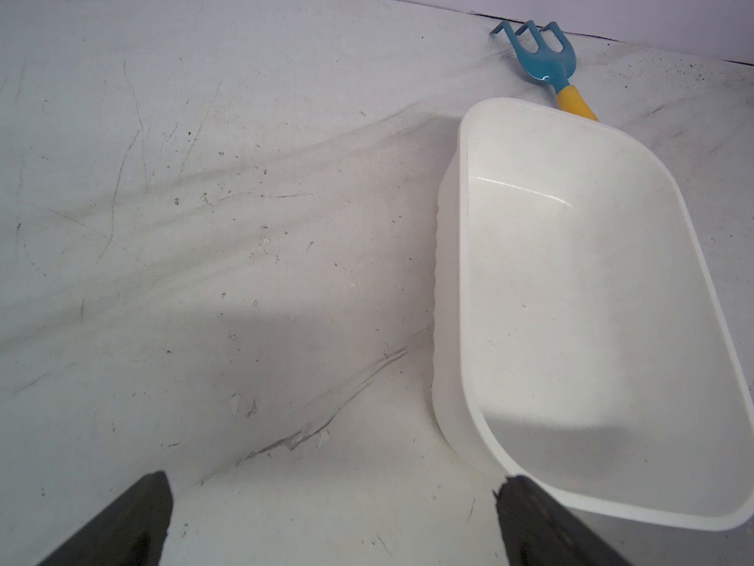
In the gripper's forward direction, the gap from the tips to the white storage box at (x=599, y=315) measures 0.169 metres.
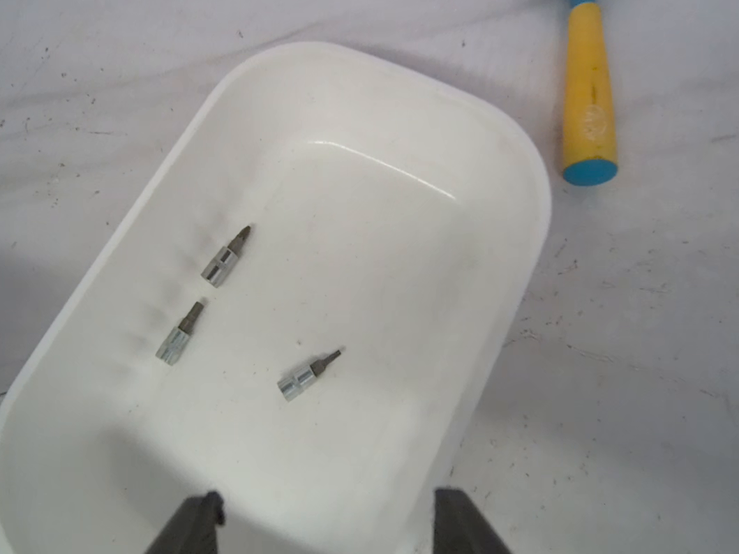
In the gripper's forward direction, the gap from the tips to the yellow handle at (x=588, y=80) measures 0.202 metres.
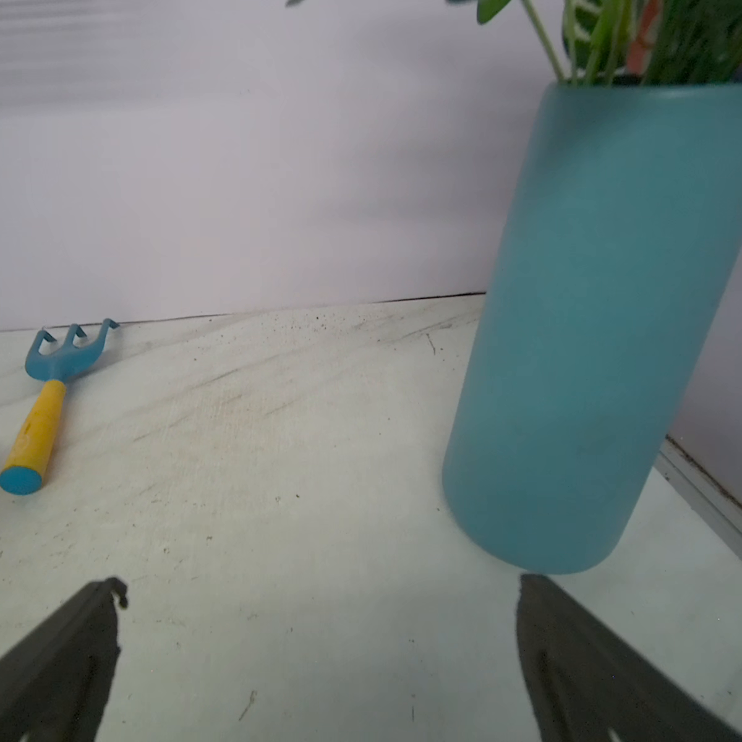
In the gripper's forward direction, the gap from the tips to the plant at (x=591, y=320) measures 0.085 metres.
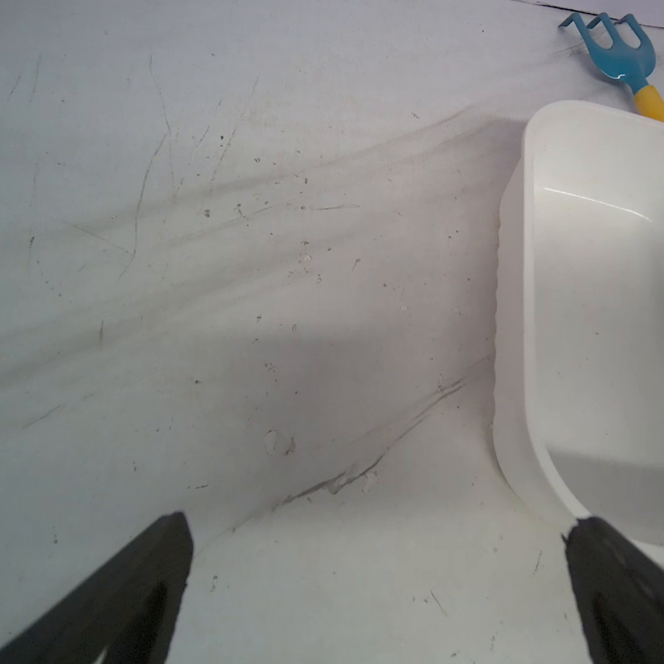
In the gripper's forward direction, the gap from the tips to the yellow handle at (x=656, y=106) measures 0.324 metres.
